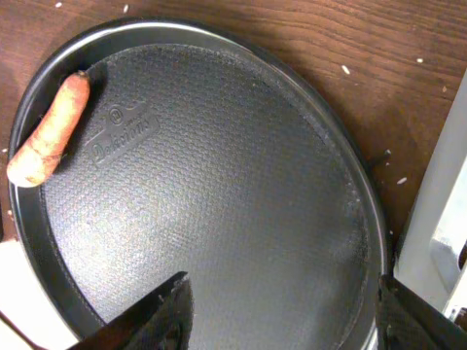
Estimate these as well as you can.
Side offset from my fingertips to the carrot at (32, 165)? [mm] 220 millimeters left, approximately.
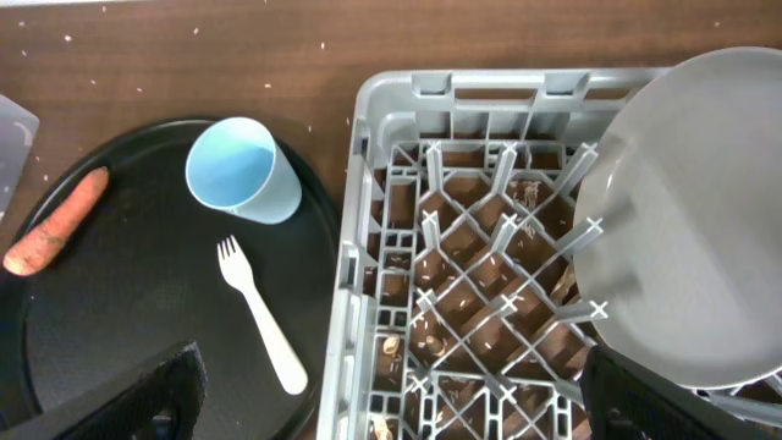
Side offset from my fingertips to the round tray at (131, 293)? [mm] 252 millimeters left, approximately.
